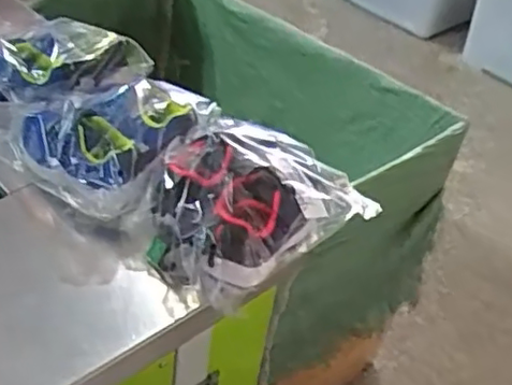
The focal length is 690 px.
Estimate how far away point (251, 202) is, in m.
0.642
